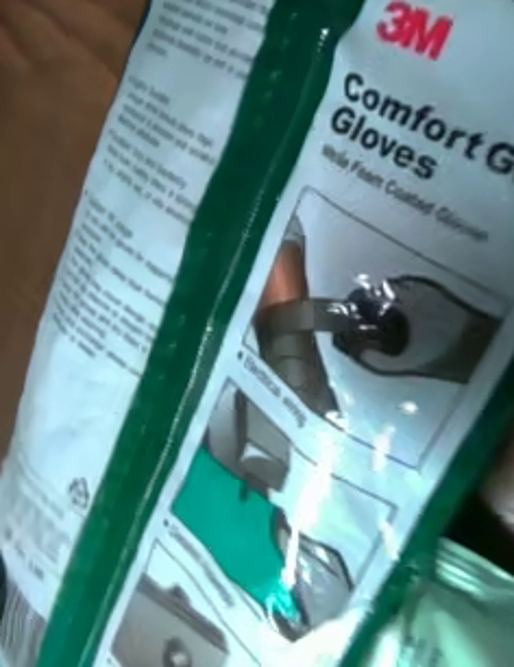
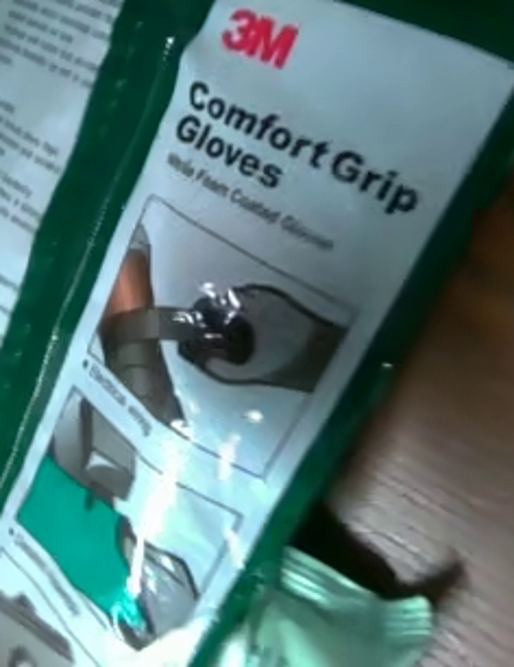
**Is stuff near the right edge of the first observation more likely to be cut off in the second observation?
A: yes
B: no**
B

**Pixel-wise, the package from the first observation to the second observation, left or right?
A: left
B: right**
A

